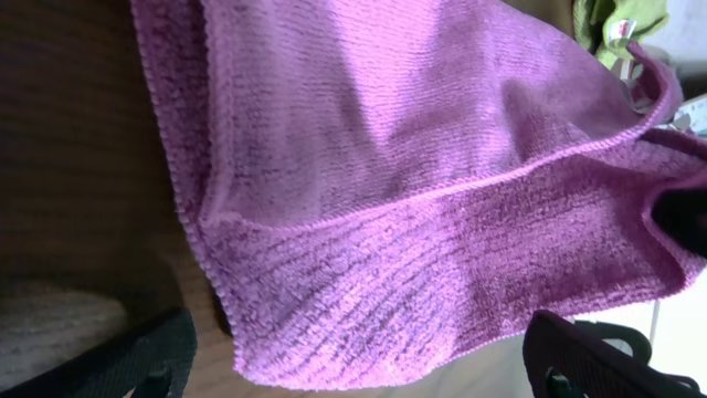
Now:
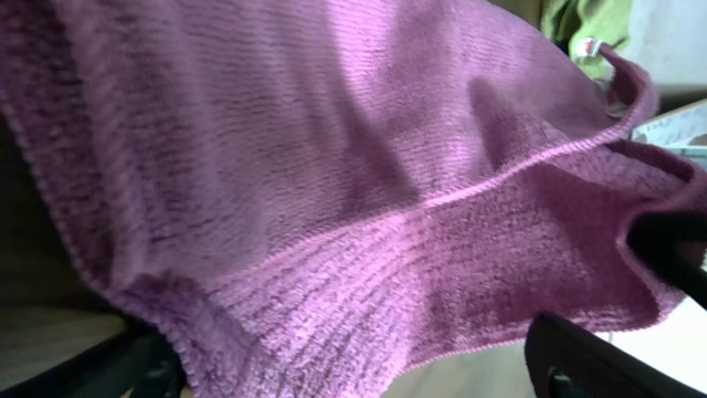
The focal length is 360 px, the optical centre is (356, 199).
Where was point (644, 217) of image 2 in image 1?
[667, 193]
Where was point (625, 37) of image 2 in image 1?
[664, 15]
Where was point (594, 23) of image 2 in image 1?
[629, 5]
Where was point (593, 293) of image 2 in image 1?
[625, 268]
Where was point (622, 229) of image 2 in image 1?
[647, 205]
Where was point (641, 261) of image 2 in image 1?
[665, 236]
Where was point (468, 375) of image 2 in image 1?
[504, 352]
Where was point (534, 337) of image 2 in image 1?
on the gripper
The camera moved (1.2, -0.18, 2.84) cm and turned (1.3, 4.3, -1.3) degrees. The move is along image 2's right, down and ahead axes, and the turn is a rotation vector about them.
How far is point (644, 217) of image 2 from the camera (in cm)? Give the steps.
In image 1: (667, 193)
Lens distortion: small
Corrected for the turn = (667, 193) rotated by (-1.3, -4.3, 1.3) degrees = (623, 208)
Shift in x = 623 - 644 = -21 px
Pixels from centre = 623 - 356 = 267 px
Depth = (focal length * move right - pixels from centre * move ahead) / shift = (360 * 1.2 - 267 * 2.84) / (-21) = (432 - 758.28) / (-21) = -326.28 / (-21) = 15.5 cm
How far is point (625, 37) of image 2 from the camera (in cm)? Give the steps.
In image 1: (664, 15)
Lens distortion: small
Corrected for the turn = (664, 15) rotated by (-1.3, -4.3, 1.3) degrees = (621, 42)
Shift in y = 42 - 37 = 5 px, too small to triangulate
Estimated depth ≈ 47.3 cm
